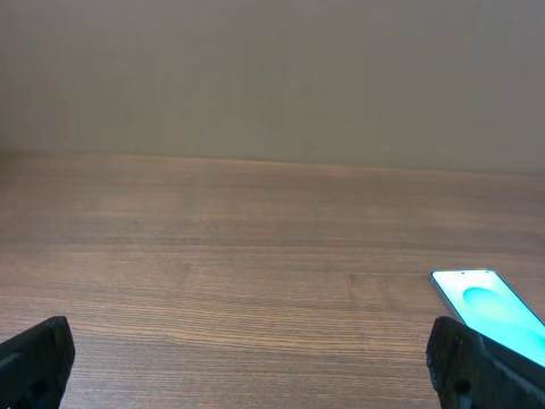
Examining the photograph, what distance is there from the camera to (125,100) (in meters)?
0.590

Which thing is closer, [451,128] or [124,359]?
[124,359]

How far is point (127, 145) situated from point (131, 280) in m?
0.342

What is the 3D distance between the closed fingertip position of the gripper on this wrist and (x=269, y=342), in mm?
224

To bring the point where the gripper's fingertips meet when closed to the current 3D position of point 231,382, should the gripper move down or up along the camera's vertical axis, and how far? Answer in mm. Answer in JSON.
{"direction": "down", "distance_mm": 98}

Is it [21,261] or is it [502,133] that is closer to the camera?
[21,261]

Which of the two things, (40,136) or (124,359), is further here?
(40,136)

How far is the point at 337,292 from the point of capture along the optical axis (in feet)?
1.184

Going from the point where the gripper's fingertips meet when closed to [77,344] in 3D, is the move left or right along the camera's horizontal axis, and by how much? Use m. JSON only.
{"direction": "left", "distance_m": 0.153}

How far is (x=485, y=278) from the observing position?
376 mm

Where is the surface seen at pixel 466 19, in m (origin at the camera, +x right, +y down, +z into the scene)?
(0.272, -0.260, 0.527)

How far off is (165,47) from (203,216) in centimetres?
27.6

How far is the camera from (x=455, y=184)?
1.937ft

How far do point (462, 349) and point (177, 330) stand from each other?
0.269 meters

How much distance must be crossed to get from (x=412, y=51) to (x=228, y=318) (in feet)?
1.527

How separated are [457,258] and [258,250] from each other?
0.223m

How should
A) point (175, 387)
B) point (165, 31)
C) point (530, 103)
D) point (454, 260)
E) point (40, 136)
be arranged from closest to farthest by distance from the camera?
point (175, 387)
point (454, 260)
point (165, 31)
point (530, 103)
point (40, 136)

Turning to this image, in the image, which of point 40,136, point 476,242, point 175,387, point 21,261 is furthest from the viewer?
point 40,136

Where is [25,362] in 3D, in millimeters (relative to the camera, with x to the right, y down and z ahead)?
(-51, 33, 73)

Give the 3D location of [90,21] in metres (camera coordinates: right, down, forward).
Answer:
(-0.271, -0.273, 0.532)

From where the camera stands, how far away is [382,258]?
412mm

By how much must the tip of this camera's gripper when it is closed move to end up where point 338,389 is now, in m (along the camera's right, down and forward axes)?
(0.054, 0.102, 0.176)

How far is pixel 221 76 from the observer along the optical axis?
1.869 feet

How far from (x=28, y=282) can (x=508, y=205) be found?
2.004ft

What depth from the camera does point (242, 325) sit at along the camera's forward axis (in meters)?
0.318

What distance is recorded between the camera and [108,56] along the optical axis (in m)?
0.556

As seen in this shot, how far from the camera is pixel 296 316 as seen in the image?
331 millimetres
